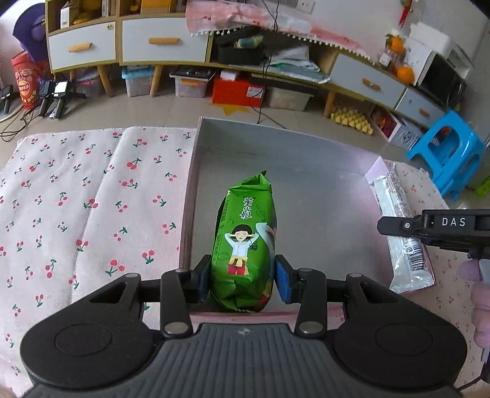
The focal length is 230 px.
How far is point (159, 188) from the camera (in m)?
0.220
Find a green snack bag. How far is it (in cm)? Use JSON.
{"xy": [244, 254], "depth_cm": 12.9}
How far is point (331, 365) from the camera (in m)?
0.044
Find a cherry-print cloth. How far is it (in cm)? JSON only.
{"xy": [92, 205], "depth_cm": 19.2}
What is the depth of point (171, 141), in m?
0.264
